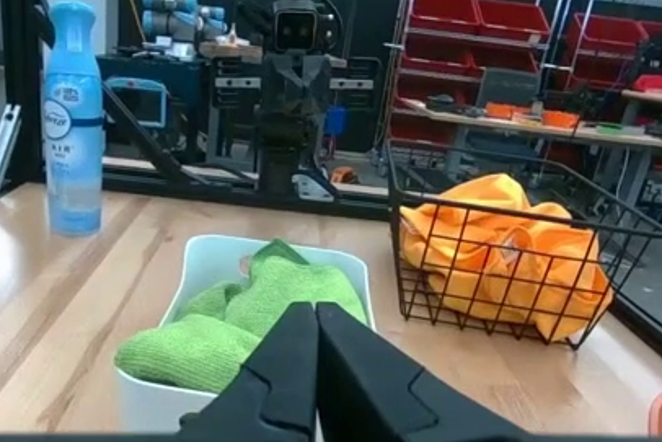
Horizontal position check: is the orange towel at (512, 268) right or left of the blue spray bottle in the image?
right

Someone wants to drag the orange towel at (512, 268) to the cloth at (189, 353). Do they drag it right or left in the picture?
left

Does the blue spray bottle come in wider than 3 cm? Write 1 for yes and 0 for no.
1

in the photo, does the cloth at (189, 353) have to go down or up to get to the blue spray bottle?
up

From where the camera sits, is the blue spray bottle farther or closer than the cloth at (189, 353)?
farther

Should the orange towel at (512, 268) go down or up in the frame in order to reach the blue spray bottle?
up

